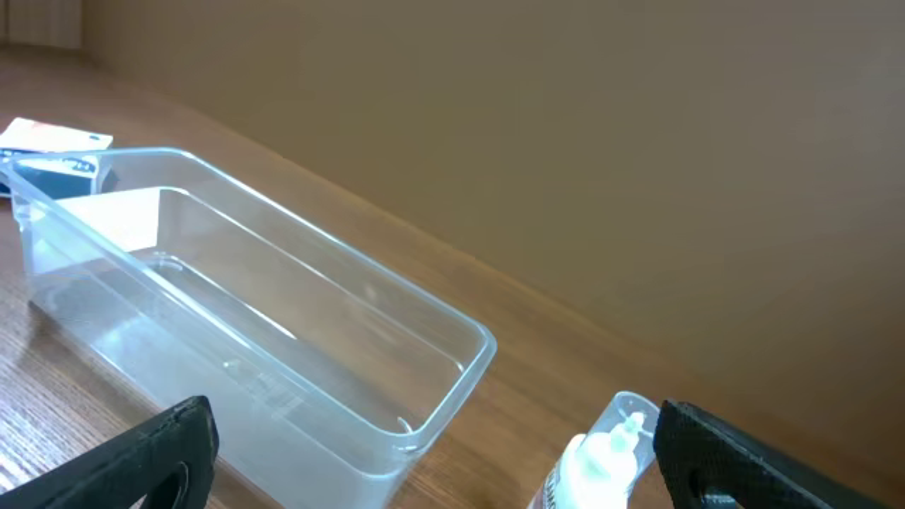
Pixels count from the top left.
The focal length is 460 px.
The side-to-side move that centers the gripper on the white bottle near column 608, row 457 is 7.7 cm right.
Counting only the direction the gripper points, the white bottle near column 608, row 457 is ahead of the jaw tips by 8.8 cm.
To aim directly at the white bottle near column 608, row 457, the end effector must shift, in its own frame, down.
